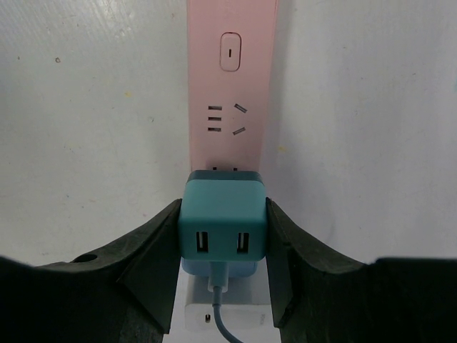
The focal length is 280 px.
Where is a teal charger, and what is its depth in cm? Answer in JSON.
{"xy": [223, 216], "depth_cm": 12.4}
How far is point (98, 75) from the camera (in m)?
0.171
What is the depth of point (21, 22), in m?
0.156
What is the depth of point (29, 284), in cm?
4.1
